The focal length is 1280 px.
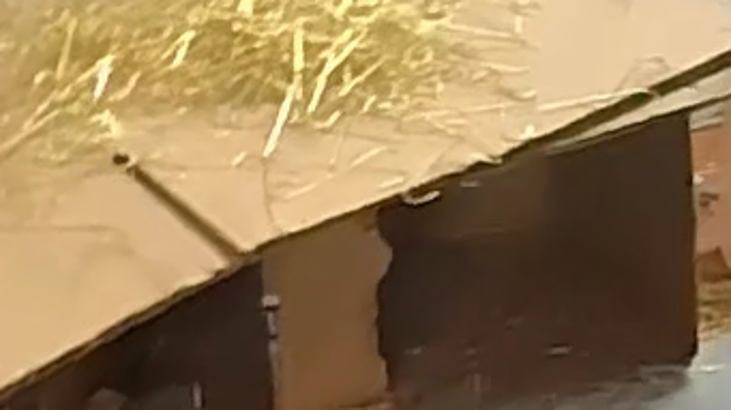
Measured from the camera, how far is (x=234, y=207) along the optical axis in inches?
20.28

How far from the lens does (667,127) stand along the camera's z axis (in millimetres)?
678

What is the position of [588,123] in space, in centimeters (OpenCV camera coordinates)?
(10.3, -3.7, 58.3)

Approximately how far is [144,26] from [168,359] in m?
0.299

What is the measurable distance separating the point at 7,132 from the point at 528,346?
0.379 meters

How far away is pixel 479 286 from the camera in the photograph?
89.1cm

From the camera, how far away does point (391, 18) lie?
2.059 feet

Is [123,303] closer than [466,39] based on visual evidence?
Yes

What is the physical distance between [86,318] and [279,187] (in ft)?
0.331

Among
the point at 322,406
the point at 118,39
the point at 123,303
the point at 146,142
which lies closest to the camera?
the point at 123,303

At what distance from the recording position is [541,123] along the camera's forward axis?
573 millimetres

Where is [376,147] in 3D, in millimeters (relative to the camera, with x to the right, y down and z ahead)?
(5, -25, 560)

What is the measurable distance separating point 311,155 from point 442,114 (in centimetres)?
7.2

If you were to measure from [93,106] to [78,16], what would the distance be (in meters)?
0.090

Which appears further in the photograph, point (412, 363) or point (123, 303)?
point (412, 363)

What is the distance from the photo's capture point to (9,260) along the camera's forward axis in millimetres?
500

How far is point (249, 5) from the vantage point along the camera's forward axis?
0.620 metres

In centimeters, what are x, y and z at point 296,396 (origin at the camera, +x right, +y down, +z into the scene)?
(-3.7, 10.5, 72.0)

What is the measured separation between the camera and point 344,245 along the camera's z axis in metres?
0.682

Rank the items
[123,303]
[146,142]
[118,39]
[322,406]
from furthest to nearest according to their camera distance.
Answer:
[322,406]
[118,39]
[146,142]
[123,303]

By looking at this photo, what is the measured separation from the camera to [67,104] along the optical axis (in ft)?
1.910

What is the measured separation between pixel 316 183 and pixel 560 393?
277mm
